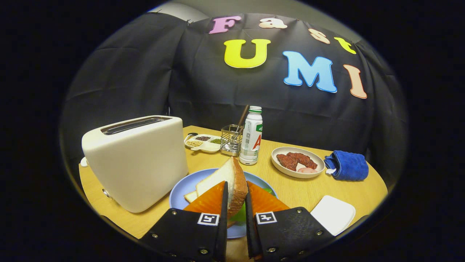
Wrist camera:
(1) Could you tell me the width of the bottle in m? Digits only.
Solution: 0.056
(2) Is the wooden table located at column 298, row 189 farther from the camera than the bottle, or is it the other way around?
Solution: bottle
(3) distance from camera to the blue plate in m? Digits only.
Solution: 0.191
